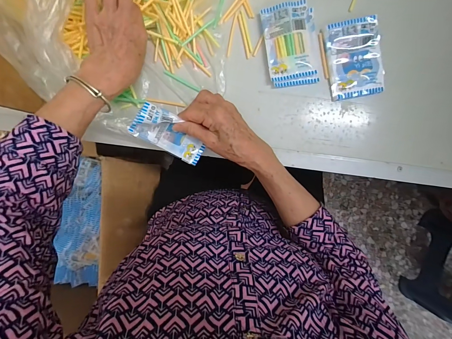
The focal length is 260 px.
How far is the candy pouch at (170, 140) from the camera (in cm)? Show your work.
Endpoints: (135, 115), (204, 150)
Actual size ≈ 10.6 cm
Size in the image = √((204 - 135)² + (150 - 115)²) = 77 px
Distance from the camera = focal length · actual size / size in the image = 260 · 10.6 / 77 = 35.8 cm
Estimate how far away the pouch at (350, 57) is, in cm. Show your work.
Endpoints: (351, 19), (360, 97)
Actual size ≈ 11.0 cm
Size in the image = √((360 - 351)² + (97 - 19)²) = 79 px
Distance from the camera = focal length · actual size / size in the image = 260 · 11.0 / 79 = 36.2 cm
